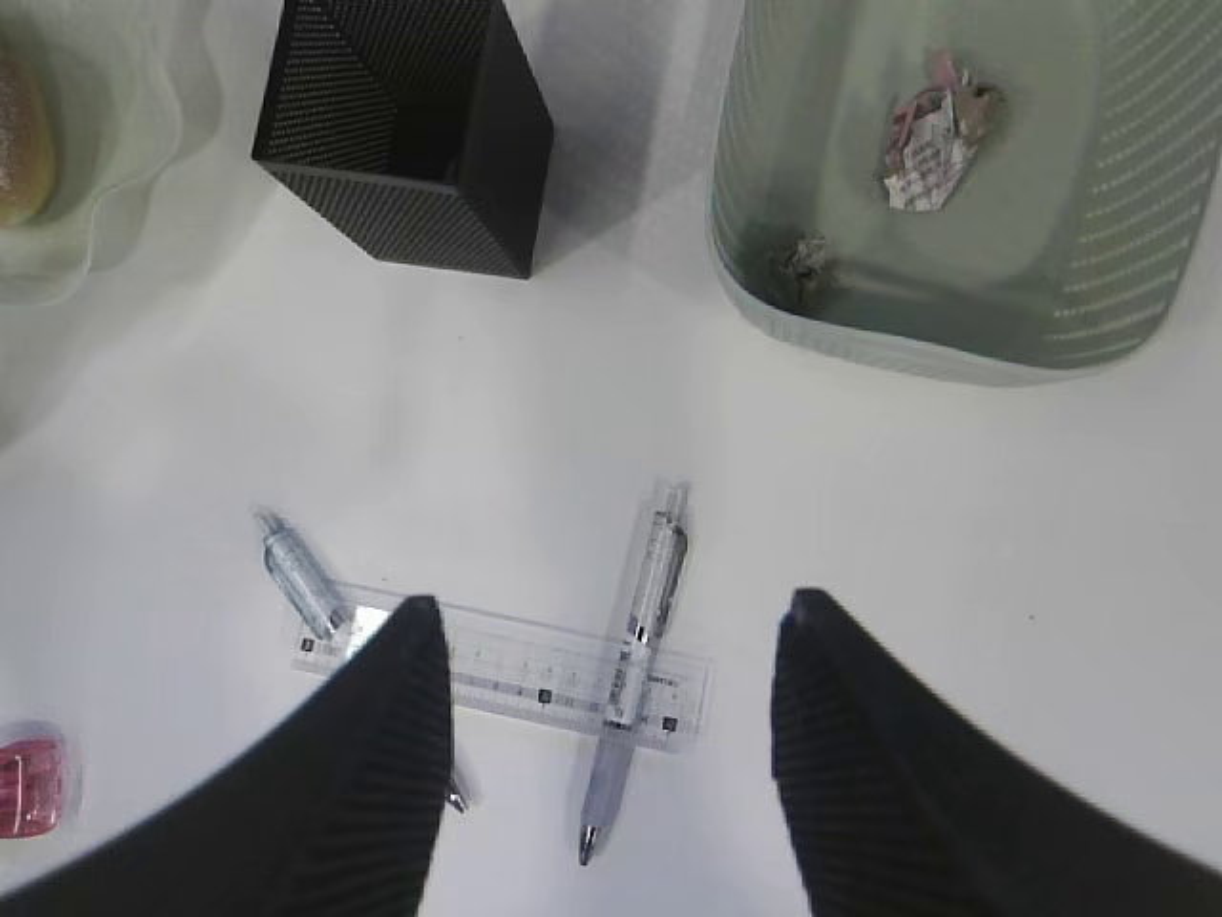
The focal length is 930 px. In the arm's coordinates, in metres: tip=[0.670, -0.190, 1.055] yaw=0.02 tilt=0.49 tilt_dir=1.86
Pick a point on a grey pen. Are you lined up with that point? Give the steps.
Grey pen: pixel (663, 558)
Where the gripper would land: (686, 512)
Offset right in the picture ≈ -0.009 m
Offset up in the picture ≈ -0.018 m
Picture right, in the arm's axes = (cos(yaw), sin(yaw)) = (cos(0.02), sin(0.02)) = (1.000, 0.020)
Picture up, in the arm's axes = (-sin(yaw), cos(yaw)) = (-0.020, 1.000)
Move = offset right × picture right + offset up × picture up = -0.009 × (1.000, 0.020) + (-0.018) × (-0.020, 1.000) = (-0.009, -0.018) m
Target = tip + move = (0.670, -0.190) + (-0.009, -0.018) = (0.661, -0.208) m
Distance to move = √((-0.009)² + (-0.018)²) = 0.02012 m
Lined up (within 0.02 m)? 0.02012 ≥ 0.02, so no
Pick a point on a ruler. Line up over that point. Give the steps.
Ruler: pixel (524, 669)
Where the gripper would land: (686, 512)
Offset right in the picture ≈ -0.065 m
Offset up in the picture ≈ -0.062 m
Picture right, in the arm's axes = (cos(yaw), sin(yaw)) = (cos(0.02), sin(0.02)) = (1.000, 0.020)
Picture up, in the arm's axes = (-sin(yaw), cos(yaw)) = (-0.020, 1.000)
Move = offset right × picture right + offset up × picture up = -0.065 × (1.000, 0.020) + (-0.062) × (-0.020, 1.000) = (-0.064, -0.063) m
Target = tip + move = (0.670, -0.190) + (-0.064, -0.063) = (0.606, -0.253) m
Distance to move = √((-0.064)² + (-0.063)²) = 0.090 m
Lined up before moving (within 0.02 m)? 0.090 ≥ 0.02, so no
